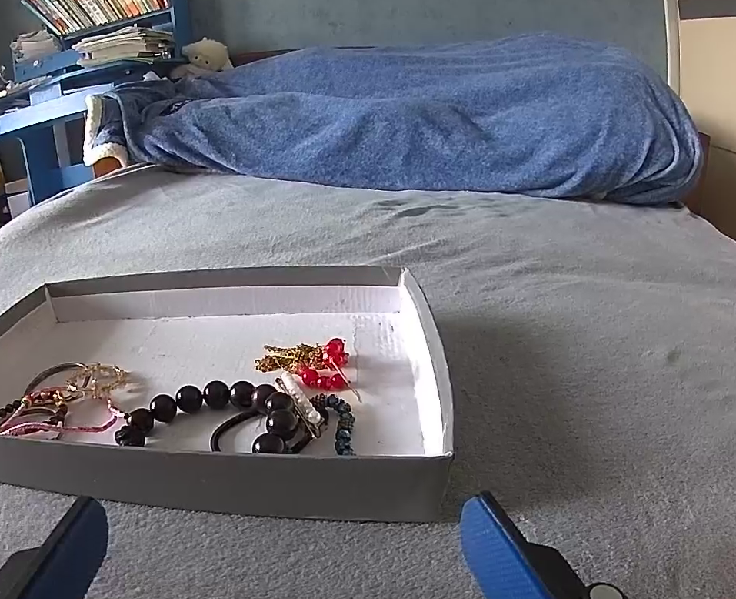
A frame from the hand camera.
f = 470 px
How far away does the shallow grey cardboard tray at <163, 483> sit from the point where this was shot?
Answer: About 16.3 cm.
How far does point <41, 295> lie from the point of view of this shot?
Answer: About 31.6 cm.
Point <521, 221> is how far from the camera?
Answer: About 64.4 cm.
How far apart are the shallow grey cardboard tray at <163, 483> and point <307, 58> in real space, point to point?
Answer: About 122.1 cm.
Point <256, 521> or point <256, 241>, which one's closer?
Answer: Point <256, 521>.
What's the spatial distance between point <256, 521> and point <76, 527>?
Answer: About 10.4 cm.
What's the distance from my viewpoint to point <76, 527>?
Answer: About 7.7 cm.
